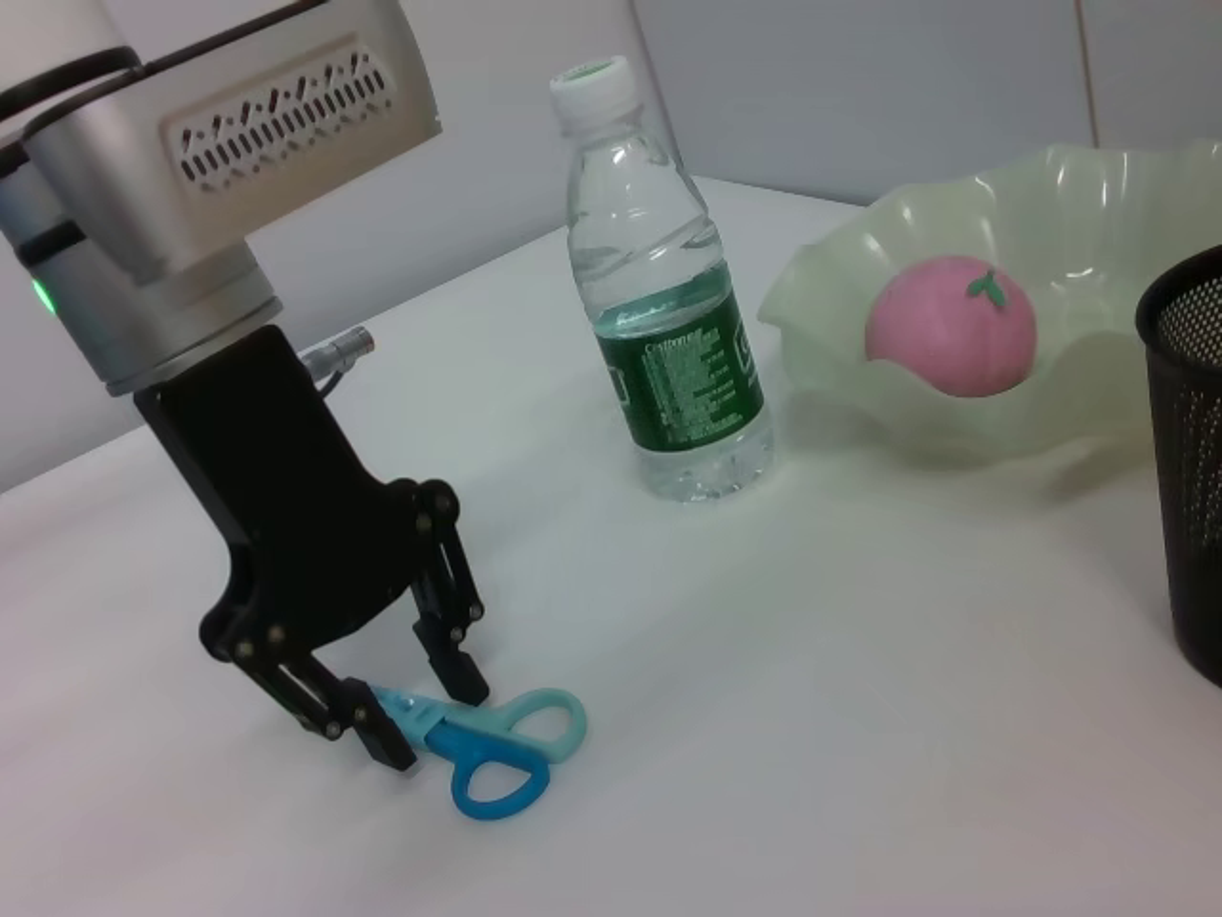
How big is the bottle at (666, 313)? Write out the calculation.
True size ≈ 17.8 cm
Edge pixels: (583, 65), (726, 493)
Apparent size = √((726 - 583)² + (493 - 65)²) = 451 px
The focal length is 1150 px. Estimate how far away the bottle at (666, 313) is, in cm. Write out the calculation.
Depth = focal length · true size / apparent size = 1150 · 17.8 / 451 = 45.4 cm
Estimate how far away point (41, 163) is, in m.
0.27
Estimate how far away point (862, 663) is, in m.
0.38
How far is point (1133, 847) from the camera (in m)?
0.29
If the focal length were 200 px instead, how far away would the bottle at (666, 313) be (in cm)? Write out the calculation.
Depth = focal length · true size / apparent size = 200 · 17.8 / 451 = 7.9 cm
